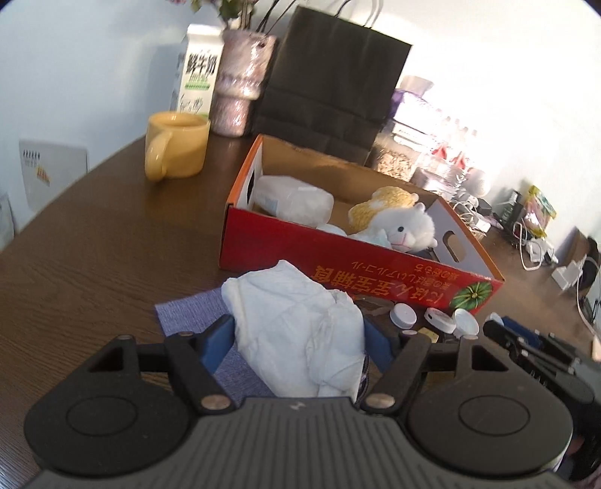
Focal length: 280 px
<question>The point at <156, 243>: how much farther than the point at <97, 325>?
1. 26.5 centimetres 2. 45.5 centimetres 3. 9.0 centimetres 4. 15.4 centimetres</question>
<answer>3</answer>
<question>Which of the white cloth at <297, 331> and the point at <198, 230> is at the front, depth-wise?
1. the white cloth at <297, 331> 2. the point at <198, 230></question>
<answer>1</answer>
<question>camera-to-point at <307, 34> minus camera-to-point at <261, 236>?
1. 33.6 centimetres 2. 20.6 centimetres 3. 89.7 centimetres 4. 54.9 centimetres</question>
<answer>2</answer>
<question>Work out how far the point at <261, 236> is from the point at <335, 169>.
1. 5.9 centimetres 2. 24.5 centimetres 3. 12.0 centimetres</question>
<answer>2</answer>
<question>More than 25 centimetres between the camera and the point at <335, 169>?
1. Yes 2. No</question>
<answer>1</answer>
<question>At what distance from the camera does the point at <134, 38> appear?
1. 48.7 centimetres 2. 5.6 centimetres 3. 23.7 centimetres 4. 11.5 centimetres</question>
<answer>1</answer>
